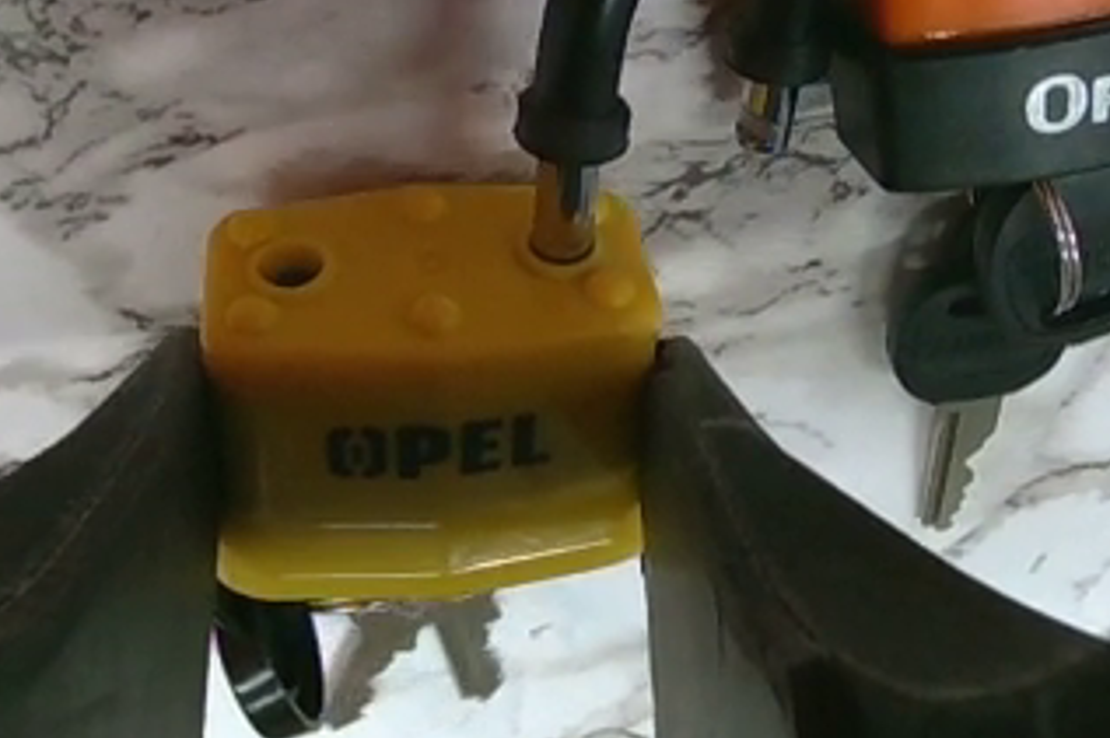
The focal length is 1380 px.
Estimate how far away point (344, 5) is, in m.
0.141
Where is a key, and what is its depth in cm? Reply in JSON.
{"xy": [1073, 250], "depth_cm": 14.7}
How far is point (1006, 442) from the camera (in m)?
0.190
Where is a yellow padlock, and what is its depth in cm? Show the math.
Position in the image: (425, 382)
Edge pixels: (218, 393), (639, 393)
Span in pixels = 639 - 218 = 421 px
Actual span ~ 4.0 cm
Distance = focal length * actual span / span in pixels = 1380 * 4.0 / 421 = 13.1 cm
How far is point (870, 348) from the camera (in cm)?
17.7
